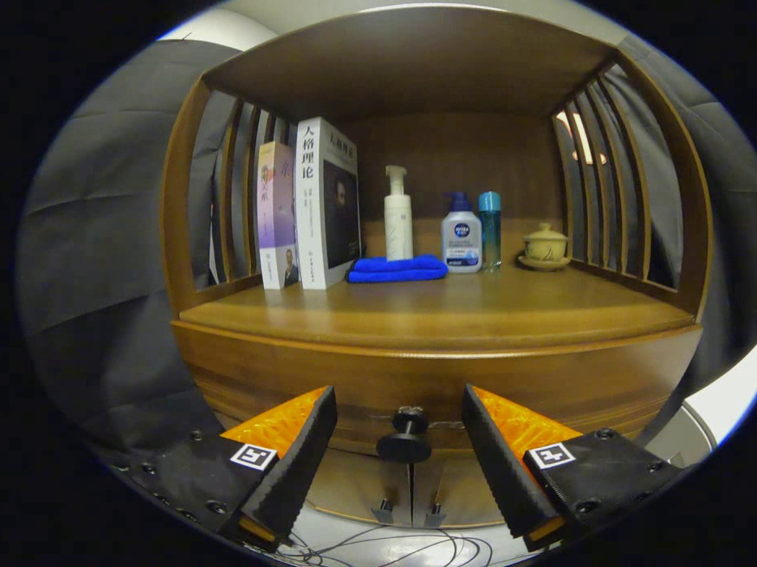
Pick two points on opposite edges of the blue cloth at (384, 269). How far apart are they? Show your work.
Physical size ≈ 13.0 cm
Endpoints: (350, 271), (446, 266)
Size in pixels = sqrt((446 - 350)^2 + (271 - 266)^2) = 96 px
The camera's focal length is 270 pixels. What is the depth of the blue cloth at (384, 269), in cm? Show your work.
Depth = focal length * physical size / size in pixels = 270 * 13.0 / 96 = 36.6 cm
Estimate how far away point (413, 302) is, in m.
0.256
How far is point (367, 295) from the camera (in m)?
0.289
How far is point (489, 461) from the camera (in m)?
0.083
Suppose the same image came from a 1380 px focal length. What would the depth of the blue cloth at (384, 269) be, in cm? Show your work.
Depth = focal length * physical size / size in pixels = 1380 * 13.0 / 96 = 186.9 cm
